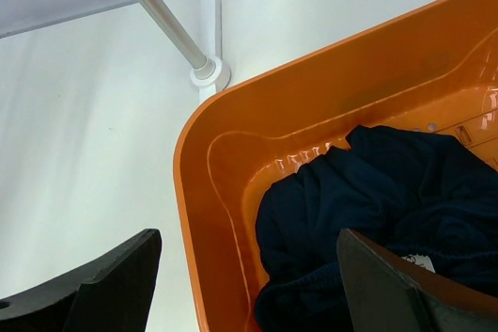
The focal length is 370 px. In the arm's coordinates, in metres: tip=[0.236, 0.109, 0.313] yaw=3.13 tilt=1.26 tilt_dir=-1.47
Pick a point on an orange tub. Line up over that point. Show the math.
Orange tub: pixel (458, 68)
Going straight down, the gripper lands at: (326, 289)
Error right in the image ~ 0.154 m
Error up in the image ~ 0.224 m
Image right, in the arm's axes = (cos(yaw), sin(yaw)) = (cos(3.13), sin(3.13)) = (-1.000, 0.012)
Image up, in the arm's axes = (-sin(yaw), cos(yaw)) = (-0.012, -1.000)
Move = error right * image right + error up * image up = 0.154 * (-1.000, 0.012) + 0.224 * (-0.012, -1.000) = (-0.157, -0.222) m
Goal = tip + move = (0.236, 0.109) + (-0.157, -0.222) = (0.079, -0.113) m
Length of the move = sqrt((-0.157)**2 + (-0.222)**2) = 0.272 m
Lined up before moving (within 0.02 m)? 0.272 >= 0.02, so no
